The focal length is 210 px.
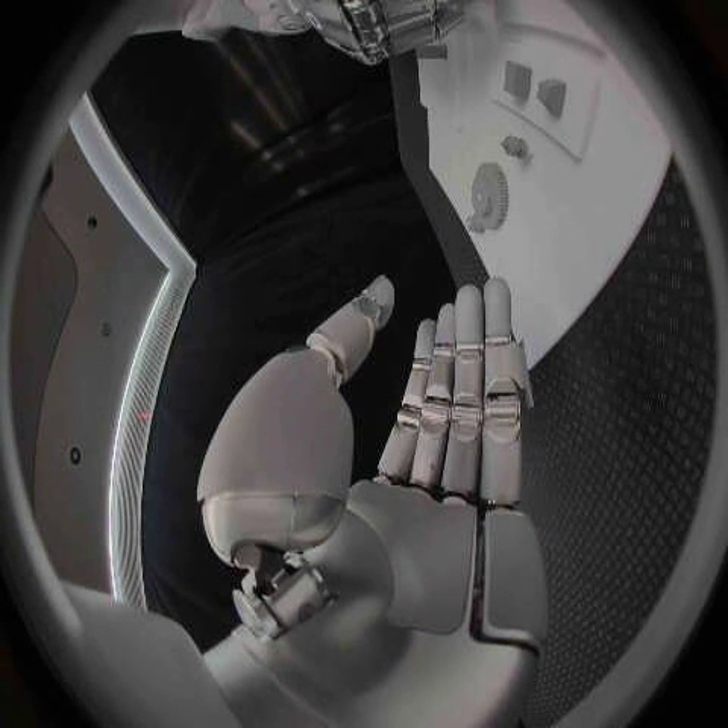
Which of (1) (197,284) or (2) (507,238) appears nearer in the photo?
(2) (507,238)

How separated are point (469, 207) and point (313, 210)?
4.251 ft

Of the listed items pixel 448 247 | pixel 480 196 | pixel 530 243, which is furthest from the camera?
pixel 448 247

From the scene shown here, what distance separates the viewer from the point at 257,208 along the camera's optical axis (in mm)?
1193

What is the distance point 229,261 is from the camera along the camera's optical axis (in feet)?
4.049

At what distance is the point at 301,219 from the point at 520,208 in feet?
4.649

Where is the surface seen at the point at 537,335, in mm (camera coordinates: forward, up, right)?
(163, 22, 168)

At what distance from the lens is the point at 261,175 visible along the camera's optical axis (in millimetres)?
1030

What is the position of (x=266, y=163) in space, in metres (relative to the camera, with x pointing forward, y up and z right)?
(0.963, 1.000, -0.629)

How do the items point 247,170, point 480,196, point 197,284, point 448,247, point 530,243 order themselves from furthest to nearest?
point 197,284, point 247,170, point 448,247, point 480,196, point 530,243

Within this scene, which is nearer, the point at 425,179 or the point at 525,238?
the point at 525,238

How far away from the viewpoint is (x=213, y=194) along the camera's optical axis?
1.011 m

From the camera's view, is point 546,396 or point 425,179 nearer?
point 546,396

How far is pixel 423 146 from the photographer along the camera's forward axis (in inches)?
12.91

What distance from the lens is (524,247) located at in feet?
0.498

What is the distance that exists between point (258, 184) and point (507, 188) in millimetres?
1505

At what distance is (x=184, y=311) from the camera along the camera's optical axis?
3.685ft

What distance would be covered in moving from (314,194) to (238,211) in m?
0.563

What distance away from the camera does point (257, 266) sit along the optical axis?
1.140 metres

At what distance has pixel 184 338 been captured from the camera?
1.015m

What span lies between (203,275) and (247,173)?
0.717 meters

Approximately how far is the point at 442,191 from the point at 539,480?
397 millimetres

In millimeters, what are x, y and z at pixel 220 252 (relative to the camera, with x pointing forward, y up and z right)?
(1317, 713, -1171)
